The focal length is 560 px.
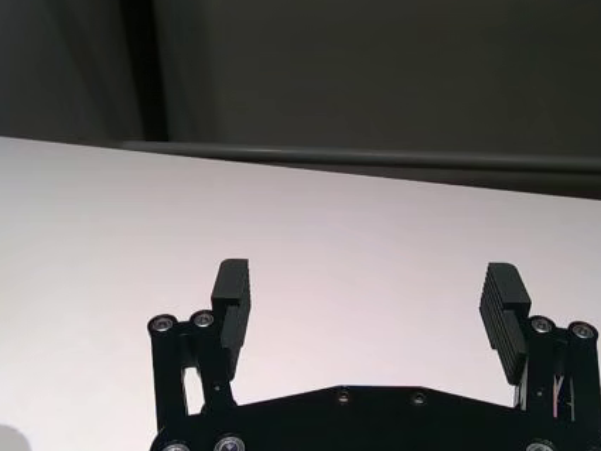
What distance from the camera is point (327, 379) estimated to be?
0.915ft

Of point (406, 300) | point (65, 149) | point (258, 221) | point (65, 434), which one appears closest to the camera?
point (65, 434)

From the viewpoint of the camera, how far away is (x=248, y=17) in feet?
2.836

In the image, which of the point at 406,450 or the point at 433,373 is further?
the point at 433,373

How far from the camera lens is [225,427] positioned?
111 mm

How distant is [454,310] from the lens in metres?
0.317

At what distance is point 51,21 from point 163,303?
56.7 centimetres

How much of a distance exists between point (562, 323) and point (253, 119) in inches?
28.77

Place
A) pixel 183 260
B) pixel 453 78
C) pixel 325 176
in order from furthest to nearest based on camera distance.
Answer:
pixel 453 78 > pixel 325 176 > pixel 183 260

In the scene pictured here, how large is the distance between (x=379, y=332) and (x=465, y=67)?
65.8 centimetres

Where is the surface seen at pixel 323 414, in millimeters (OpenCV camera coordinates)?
(5, 38, 113)

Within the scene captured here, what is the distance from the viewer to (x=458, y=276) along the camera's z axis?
344 millimetres

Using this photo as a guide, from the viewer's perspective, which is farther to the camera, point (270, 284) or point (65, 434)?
point (270, 284)

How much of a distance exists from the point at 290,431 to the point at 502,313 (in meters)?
0.073

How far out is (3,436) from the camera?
25.9 cm

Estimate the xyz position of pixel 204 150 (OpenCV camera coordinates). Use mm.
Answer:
(-132, -104, 775)

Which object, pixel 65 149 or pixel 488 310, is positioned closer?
pixel 488 310

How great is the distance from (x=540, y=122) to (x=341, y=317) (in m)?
0.709

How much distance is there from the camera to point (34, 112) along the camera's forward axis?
0.712m

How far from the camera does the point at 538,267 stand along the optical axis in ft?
1.142

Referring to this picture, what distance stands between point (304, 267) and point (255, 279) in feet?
0.106

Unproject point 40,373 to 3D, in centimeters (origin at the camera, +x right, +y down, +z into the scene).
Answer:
(-13.1, 7.5, 29.0)

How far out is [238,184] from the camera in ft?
1.486
